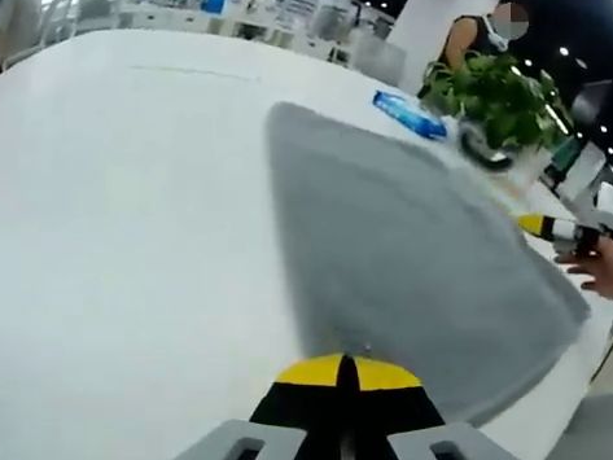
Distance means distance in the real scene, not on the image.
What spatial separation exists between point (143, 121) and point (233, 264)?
0.191 metres

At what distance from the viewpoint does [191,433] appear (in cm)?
7.6

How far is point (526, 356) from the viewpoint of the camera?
14.6 cm

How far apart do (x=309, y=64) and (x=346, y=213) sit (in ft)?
2.395

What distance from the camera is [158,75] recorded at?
323mm

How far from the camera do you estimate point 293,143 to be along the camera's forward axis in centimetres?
26.0

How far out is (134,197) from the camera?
15.2cm

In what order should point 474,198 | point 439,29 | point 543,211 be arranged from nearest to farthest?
point 474,198 → point 543,211 → point 439,29

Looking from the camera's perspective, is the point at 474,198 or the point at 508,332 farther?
the point at 474,198

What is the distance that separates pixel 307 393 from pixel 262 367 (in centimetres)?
3.5

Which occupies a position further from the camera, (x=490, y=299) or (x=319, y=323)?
(x=490, y=299)

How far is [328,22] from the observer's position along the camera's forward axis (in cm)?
267.6

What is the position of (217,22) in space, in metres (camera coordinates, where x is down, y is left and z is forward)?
(-2.104, 0.994, 2.110)

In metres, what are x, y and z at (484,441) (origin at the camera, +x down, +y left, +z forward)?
(0.053, -0.042, 0.042)

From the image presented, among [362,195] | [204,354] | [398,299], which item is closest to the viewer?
[204,354]

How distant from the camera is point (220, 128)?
0.249m

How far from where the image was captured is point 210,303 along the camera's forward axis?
12.2cm

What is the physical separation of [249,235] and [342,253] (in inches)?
2.28

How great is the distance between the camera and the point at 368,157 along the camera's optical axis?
0.284 metres

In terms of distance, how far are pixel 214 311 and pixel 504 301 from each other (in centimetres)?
22.2

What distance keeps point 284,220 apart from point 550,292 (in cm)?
32.3

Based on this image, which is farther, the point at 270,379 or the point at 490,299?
the point at 490,299

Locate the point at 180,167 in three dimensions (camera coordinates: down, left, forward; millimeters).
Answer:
(-47, 95, 188)
